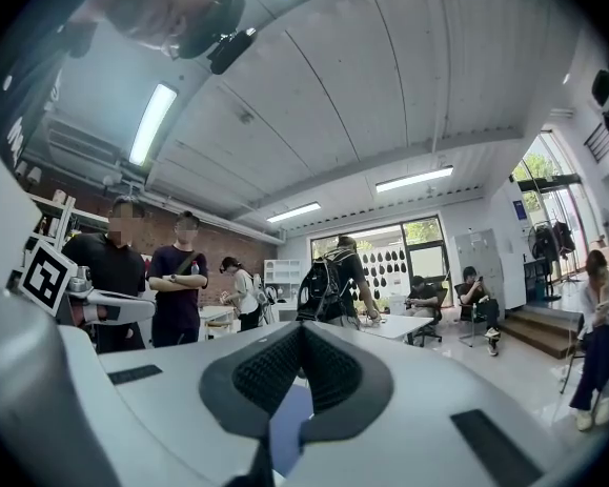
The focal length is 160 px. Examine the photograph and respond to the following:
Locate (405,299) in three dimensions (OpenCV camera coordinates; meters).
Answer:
(2.083, 1.154, 2.875)

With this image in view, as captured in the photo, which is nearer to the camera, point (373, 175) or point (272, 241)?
point (373, 175)

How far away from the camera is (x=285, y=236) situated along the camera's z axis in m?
5.17

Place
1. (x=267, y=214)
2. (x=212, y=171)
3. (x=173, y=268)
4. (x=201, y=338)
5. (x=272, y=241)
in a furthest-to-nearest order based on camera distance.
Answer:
(x=272, y=241) → (x=267, y=214) → (x=212, y=171) → (x=201, y=338) → (x=173, y=268)

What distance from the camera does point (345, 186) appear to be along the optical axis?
116.28 inches

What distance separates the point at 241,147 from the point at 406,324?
285.9cm

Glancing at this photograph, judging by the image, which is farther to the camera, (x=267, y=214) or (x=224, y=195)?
(x=267, y=214)

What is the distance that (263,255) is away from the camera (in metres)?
4.84

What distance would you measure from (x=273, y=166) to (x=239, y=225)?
1909 millimetres

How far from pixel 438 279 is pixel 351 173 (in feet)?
10.71

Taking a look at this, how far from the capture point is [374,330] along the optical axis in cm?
121.6

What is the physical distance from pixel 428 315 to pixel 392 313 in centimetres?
91.4

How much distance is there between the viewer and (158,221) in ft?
8.03

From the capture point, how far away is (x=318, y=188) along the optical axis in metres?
2.63

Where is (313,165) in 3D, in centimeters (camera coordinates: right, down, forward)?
(15.1, -123.4, 236.5)

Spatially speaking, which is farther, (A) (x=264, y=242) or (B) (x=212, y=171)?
(A) (x=264, y=242)

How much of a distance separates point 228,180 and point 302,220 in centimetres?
232.8

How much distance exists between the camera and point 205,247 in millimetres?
3352

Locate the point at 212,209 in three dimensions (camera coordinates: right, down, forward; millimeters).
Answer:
(-2243, -824, 3540)

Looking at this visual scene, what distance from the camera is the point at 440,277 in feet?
10.21

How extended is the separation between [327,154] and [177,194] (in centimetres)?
309.7

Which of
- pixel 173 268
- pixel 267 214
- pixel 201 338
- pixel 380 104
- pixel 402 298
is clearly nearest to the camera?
pixel 173 268

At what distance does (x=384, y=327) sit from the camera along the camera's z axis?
4.178 ft
